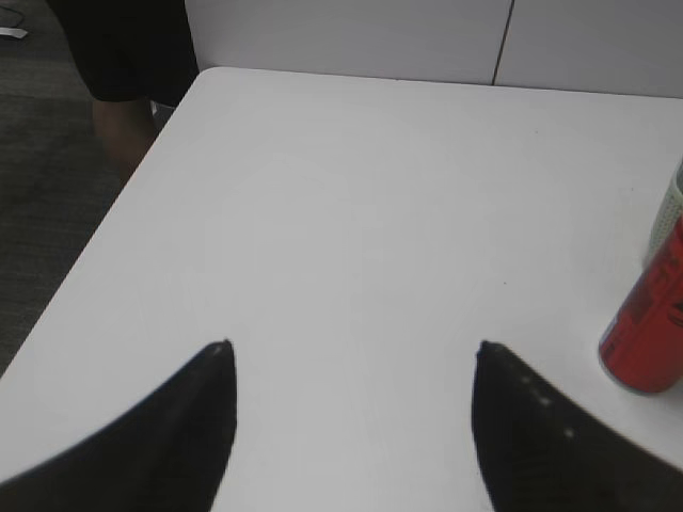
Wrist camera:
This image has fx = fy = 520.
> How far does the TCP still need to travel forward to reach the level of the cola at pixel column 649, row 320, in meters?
0.196 meters.
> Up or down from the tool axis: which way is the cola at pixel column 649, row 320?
Down.
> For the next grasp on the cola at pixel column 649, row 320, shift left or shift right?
Right.
